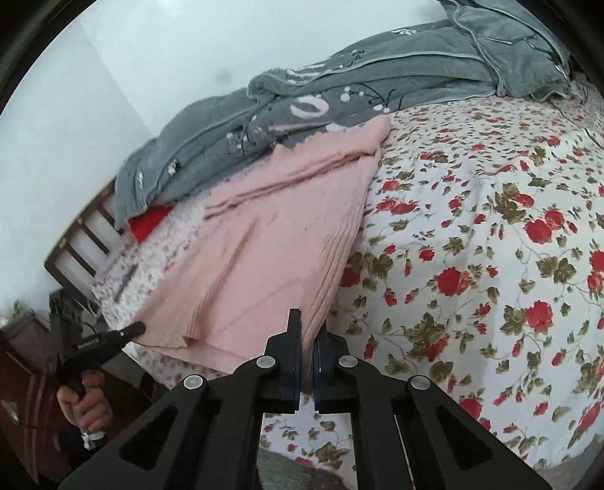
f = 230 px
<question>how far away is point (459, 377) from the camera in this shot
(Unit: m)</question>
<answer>0.096 metres.</answer>
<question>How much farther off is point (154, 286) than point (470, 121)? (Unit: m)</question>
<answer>0.127 metres behind.</answer>
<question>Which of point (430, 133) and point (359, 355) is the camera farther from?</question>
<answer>Point (430, 133) is the farther one.</answer>
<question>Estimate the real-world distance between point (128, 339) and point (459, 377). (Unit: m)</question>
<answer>About 0.373 metres apart.</answer>
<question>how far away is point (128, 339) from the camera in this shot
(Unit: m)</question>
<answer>It's about 0.245 metres away.</answer>
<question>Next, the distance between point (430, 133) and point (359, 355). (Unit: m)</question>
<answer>Just about 0.336 metres.</answer>
